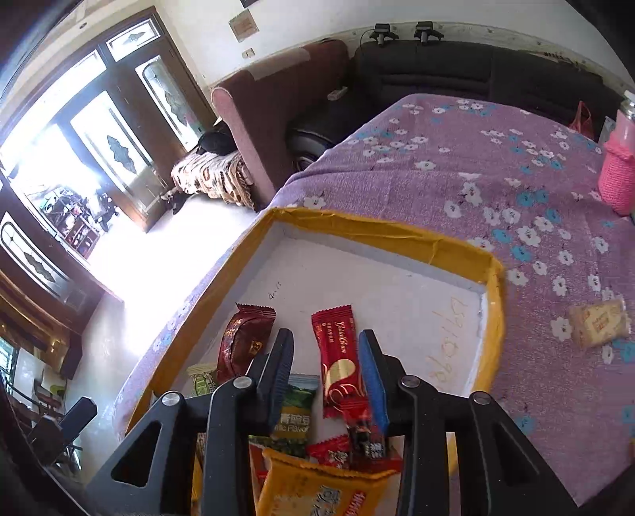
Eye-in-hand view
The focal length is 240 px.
Question: From this vantage point, how far off is the long red wafer bar near (x=337, y=349)?
Answer: 17.5cm.

Question: Measure the long red wafer bar near (x=337, y=349) to the surface at (x=310, y=154), straight line.
Answer: 122.6cm or so.

Question: Is the dark red sweet packet near (x=246, y=341) farther from the camera than the green packet near (x=296, y=417), or is it the other way around?
Answer: It's the dark red sweet packet.

Question: what depth is the surface at (x=372, y=241) at
Answer: The camera is 20.9cm from the surface at (x=372, y=241).

Question: Range to the purple cloth near (x=476, y=166)?
Answer: Close to 25.7cm.

Question: What's the spatial distance between the dark red sweet packet near (x=246, y=341) and the green packet near (x=296, y=417)?
Answer: approx 7.2cm

